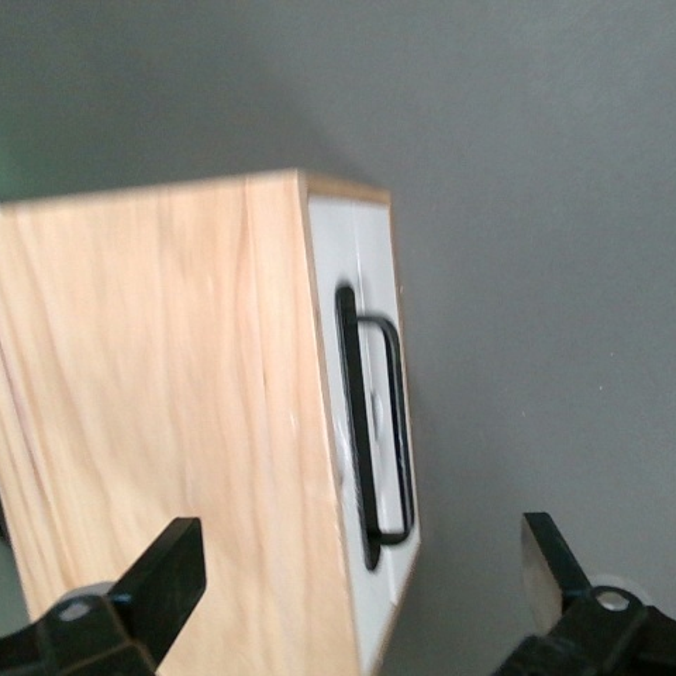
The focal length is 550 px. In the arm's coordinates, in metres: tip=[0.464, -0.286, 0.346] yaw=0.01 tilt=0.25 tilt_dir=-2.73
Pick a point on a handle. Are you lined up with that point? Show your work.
Handle: pixel (376, 538)
Where the gripper would land: (474, 340)
Offset right in the picture ≈ -0.053 m
Offset up in the picture ≈ -0.114 m
Picture right, in the arm's axes = (cos(yaw), sin(yaw)) = (cos(0.01), sin(0.01)) = (1.000, 0.010)
Picture up, in the arm's axes = (-sin(yaw), cos(yaw)) = (-0.010, 1.000)
Move = offset right × picture right + offset up × picture up = -0.053 × (1.000, 0.010) + (-0.114) × (-0.010, 1.000) = (-0.052, -0.115) m
Goal = tip + move = (0.464, -0.286) + (-0.052, -0.115) = (0.412, -0.401) m
Length of the move = √((-0.052)² + (-0.115)²) = 0.126 m
Lined up (within 0.02 m)? 0.126 ≥ 0.02, so no
